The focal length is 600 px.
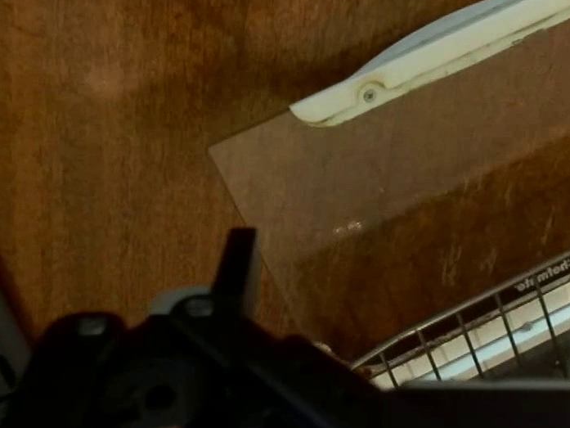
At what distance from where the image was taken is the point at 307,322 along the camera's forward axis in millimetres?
357

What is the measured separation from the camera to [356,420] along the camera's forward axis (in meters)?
0.081

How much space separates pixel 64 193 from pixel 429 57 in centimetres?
19.0

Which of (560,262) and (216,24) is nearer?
(216,24)

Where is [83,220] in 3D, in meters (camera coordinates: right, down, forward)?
(-0.103, 0.003, 0.312)

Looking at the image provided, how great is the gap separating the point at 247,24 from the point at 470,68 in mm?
121

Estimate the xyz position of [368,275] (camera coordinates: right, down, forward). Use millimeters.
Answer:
(49, 36, 351)

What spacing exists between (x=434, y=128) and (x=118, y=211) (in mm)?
174

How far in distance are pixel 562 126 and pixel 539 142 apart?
0.016 m

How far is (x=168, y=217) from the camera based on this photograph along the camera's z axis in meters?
0.318

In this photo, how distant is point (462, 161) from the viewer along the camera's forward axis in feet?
1.095

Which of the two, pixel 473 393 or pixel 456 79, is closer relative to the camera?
pixel 473 393

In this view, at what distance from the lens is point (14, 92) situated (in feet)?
0.932

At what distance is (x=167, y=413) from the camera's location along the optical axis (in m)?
0.118

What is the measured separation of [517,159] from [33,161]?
10.22 inches

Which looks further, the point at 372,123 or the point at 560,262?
the point at 560,262

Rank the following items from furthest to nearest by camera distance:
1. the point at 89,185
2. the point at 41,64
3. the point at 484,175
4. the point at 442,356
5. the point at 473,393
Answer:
the point at 442,356
the point at 484,175
the point at 89,185
the point at 41,64
the point at 473,393

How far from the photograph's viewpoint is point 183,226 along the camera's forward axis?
32.2 centimetres

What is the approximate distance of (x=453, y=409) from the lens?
0.300 ft

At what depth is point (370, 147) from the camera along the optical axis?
0.322 meters

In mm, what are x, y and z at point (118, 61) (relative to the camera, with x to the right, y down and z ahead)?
(-80, -73, 287)

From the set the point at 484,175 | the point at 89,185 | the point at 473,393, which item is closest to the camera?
the point at 473,393

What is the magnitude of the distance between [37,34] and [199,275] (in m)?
0.146
